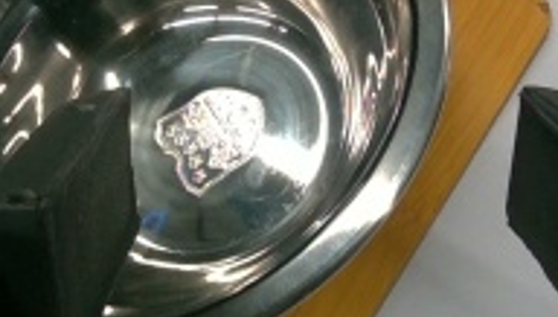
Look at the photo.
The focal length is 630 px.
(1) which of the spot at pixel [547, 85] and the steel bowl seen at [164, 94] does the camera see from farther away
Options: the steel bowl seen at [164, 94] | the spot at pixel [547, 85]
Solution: the steel bowl seen at [164, 94]
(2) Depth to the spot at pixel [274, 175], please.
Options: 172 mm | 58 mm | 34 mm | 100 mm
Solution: 172 mm
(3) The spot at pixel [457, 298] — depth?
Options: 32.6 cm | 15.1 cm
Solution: 15.1 cm
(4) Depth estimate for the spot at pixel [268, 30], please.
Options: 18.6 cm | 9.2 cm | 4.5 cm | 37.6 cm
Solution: 18.6 cm
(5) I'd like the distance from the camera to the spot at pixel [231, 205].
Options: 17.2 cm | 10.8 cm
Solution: 17.2 cm
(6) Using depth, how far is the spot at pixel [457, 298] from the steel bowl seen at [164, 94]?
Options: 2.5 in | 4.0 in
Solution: 4.0 in
